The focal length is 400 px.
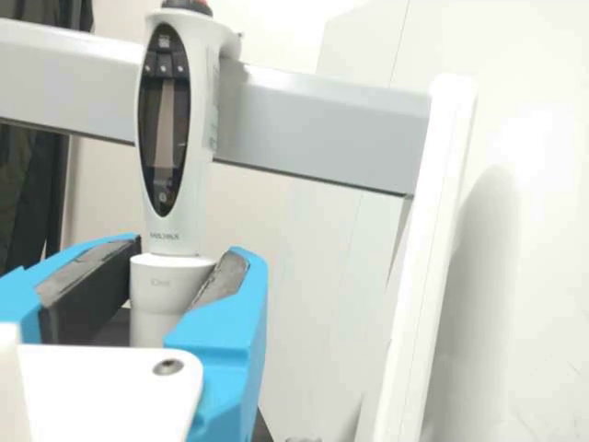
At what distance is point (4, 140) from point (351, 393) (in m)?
1.023

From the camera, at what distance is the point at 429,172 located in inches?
7.33

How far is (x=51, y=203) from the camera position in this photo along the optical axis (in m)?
1.045

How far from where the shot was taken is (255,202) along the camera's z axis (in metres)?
1.007

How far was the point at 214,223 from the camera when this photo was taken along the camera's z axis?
1.025m

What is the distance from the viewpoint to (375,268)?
29.0 centimetres

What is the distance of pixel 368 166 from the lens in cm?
19.3

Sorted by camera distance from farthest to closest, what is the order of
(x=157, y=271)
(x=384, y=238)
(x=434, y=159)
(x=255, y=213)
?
1. (x=255, y=213)
2. (x=384, y=238)
3. (x=434, y=159)
4. (x=157, y=271)

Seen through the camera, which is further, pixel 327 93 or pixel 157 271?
pixel 327 93

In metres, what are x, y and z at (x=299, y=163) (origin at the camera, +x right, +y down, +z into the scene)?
(0.001, -0.028, 0.195)

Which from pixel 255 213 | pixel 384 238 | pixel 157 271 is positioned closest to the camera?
pixel 157 271

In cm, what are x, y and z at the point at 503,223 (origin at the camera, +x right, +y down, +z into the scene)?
(10.8, 0.1, 21.2)

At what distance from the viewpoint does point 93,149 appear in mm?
1072

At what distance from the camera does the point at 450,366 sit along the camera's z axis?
0.234 m

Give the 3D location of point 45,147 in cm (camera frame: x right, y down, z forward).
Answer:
(-62.4, -18.0, 100.3)

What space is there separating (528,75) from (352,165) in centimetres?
10.3

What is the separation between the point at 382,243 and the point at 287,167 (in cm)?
12.0

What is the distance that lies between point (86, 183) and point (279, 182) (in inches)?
20.80

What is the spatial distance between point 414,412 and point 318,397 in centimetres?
17.8

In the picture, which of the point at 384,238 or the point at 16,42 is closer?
the point at 16,42

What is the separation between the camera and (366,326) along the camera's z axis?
29.1cm

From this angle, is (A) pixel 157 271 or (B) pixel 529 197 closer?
(A) pixel 157 271

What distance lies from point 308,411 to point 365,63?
0.306 meters
